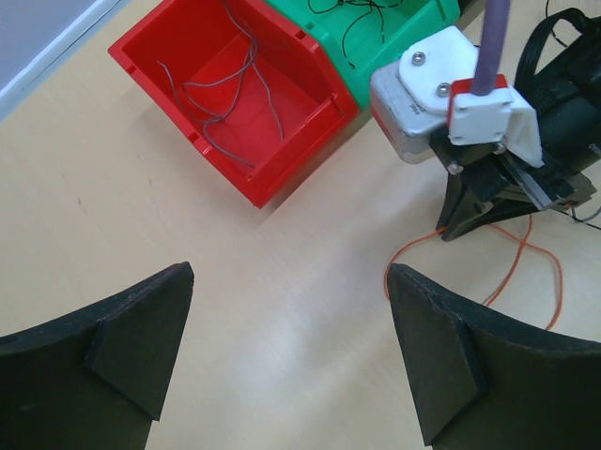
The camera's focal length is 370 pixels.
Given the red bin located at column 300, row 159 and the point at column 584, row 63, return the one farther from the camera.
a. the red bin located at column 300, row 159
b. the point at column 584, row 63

a.

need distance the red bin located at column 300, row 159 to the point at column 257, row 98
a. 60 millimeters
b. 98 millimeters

b.

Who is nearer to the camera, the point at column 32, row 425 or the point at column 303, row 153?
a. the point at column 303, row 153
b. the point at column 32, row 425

b.

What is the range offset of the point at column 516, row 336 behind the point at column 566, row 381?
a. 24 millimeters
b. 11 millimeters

a.

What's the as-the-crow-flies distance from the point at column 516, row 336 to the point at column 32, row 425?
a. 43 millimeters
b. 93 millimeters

b.

